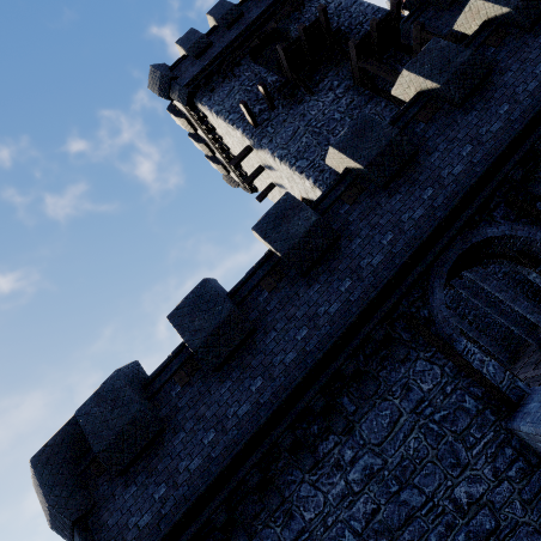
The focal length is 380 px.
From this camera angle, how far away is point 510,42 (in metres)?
9.45

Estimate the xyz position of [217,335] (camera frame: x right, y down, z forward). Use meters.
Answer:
(-1.20, 1.44, 9.14)

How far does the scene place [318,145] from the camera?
16.5 meters

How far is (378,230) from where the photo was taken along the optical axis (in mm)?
9092

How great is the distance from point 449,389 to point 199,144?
21701 mm

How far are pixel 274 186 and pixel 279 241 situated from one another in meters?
13.4

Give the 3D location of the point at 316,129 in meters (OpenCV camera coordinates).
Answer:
(2.13, -6.48, 16.79)

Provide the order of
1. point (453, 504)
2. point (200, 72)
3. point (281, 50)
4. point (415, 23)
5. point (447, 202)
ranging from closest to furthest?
1. point (453, 504)
2. point (447, 202)
3. point (415, 23)
4. point (281, 50)
5. point (200, 72)

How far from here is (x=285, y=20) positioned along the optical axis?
19763 millimetres

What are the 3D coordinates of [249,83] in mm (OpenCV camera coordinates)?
(-1072, -9842, 19092)

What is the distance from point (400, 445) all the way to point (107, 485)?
258 inches

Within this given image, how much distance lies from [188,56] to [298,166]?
10347 mm

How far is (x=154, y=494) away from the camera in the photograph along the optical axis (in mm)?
8973

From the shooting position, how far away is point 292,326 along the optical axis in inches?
358

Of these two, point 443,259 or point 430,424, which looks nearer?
point 430,424

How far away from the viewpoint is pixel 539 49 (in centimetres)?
913

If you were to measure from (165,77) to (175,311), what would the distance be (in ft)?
52.3

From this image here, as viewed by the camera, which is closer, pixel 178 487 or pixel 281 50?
pixel 178 487

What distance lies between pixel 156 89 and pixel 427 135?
1688cm

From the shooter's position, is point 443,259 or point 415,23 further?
point 415,23

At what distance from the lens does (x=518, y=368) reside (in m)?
18.6

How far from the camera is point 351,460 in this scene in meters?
8.32

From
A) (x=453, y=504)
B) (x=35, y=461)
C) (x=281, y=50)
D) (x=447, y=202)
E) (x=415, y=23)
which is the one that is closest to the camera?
(x=453, y=504)
